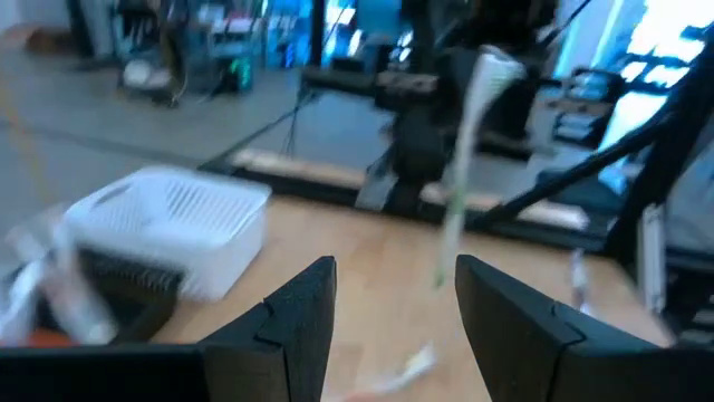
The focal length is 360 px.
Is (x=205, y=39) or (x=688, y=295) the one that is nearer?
(x=688, y=295)

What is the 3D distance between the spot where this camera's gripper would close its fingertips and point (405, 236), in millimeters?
485

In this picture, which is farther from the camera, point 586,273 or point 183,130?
point 183,130

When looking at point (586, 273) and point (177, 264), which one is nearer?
point (177, 264)

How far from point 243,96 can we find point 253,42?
0.778m

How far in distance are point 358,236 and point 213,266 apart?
0.805ft

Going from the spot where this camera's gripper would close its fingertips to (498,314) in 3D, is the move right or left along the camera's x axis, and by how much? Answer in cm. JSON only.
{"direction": "right", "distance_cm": 2.0}

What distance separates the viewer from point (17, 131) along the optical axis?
2.925 meters

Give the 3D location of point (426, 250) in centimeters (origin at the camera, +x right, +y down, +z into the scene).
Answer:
(10.3, 7.1, 56.0)

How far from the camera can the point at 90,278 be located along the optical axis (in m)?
0.405

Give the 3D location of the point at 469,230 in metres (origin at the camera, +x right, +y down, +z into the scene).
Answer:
(0.187, 0.045, 0.620)

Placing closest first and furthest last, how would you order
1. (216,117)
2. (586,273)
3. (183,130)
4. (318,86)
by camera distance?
(586,273) < (318,86) < (183,130) < (216,117)

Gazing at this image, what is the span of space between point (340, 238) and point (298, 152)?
2.683 m

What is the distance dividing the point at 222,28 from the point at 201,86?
2.565 feet

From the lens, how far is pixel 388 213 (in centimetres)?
63.2

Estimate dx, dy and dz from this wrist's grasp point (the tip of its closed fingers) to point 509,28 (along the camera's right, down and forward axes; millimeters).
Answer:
(109, -160, 177)

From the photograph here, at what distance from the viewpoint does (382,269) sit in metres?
0.505

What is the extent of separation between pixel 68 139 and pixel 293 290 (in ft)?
12.225

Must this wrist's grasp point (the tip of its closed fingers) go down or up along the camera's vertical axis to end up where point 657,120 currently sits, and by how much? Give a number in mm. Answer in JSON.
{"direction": "up", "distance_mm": 135}

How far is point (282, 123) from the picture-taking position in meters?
3.871

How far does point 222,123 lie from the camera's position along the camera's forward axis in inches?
142.51

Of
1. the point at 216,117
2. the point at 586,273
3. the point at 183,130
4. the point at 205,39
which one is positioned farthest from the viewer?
the point at 205,39

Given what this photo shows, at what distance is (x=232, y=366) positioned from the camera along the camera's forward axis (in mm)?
42

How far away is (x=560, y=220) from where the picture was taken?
669 mm

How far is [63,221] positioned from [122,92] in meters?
4.618

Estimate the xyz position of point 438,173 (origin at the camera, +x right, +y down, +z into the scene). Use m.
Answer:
(0.134, -0.053, 0.616)

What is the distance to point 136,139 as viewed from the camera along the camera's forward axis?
3039 mm
